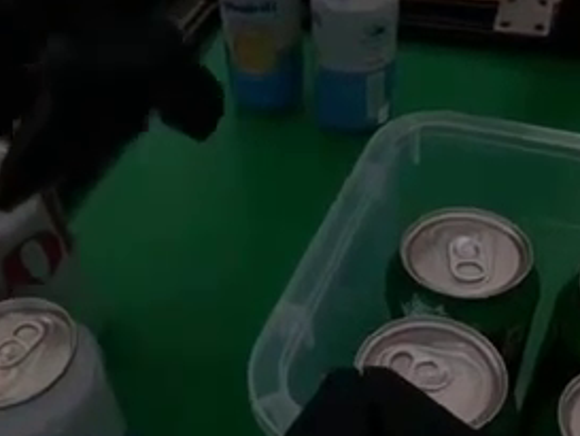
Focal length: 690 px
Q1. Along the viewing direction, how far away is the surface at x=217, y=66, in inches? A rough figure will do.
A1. approx. 27 in

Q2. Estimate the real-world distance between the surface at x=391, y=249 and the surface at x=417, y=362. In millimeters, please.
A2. approx. 76 mm

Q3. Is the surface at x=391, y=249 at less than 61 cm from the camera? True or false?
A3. true

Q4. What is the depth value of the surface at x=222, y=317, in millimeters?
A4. approx. 435 mm

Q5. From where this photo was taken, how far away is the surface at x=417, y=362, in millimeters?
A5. approx. 246 mm

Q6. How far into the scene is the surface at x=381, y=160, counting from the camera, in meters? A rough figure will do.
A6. approx. 0.31 m

